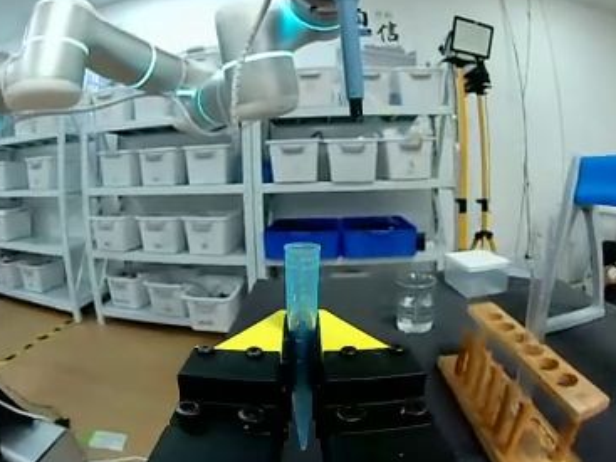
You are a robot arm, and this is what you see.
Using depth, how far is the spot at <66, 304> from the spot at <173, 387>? My estimate is 4.3 feet.
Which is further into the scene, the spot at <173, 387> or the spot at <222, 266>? The spot at <222, 266> is further.
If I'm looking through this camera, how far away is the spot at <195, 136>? 7.9 feet from the camera.
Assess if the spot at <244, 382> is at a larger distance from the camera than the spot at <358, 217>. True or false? false
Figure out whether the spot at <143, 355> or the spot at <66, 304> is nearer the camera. The nearer one is the spot at <143, 355>.
